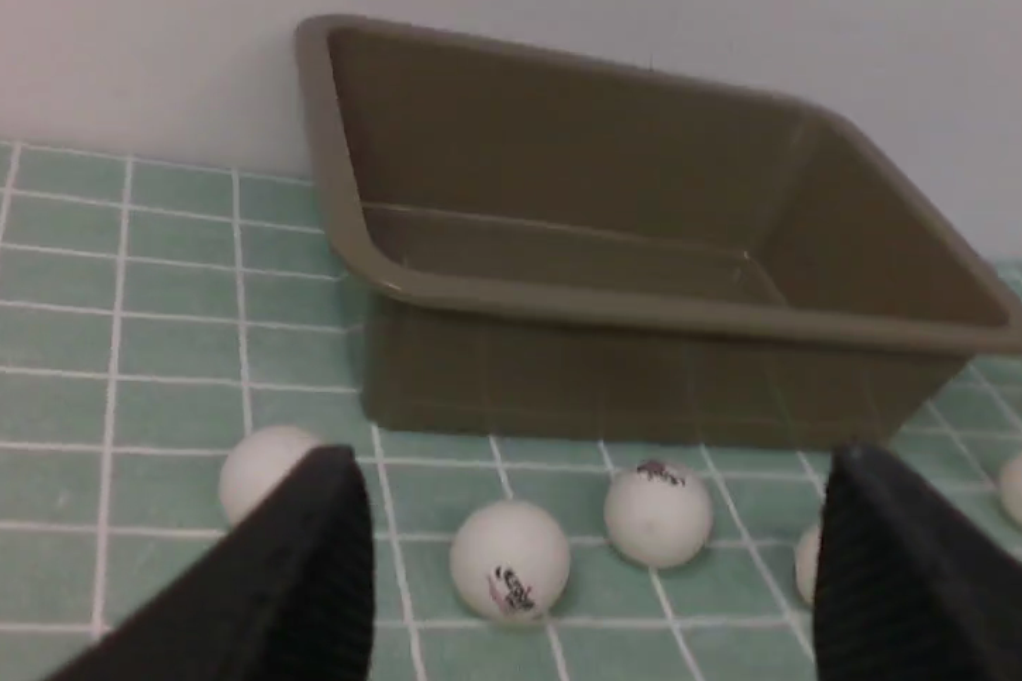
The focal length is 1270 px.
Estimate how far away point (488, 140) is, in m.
0.617
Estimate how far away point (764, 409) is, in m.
0.531
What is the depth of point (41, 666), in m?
0.367
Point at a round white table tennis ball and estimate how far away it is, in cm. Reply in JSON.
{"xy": [509, 547], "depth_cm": 41.4}
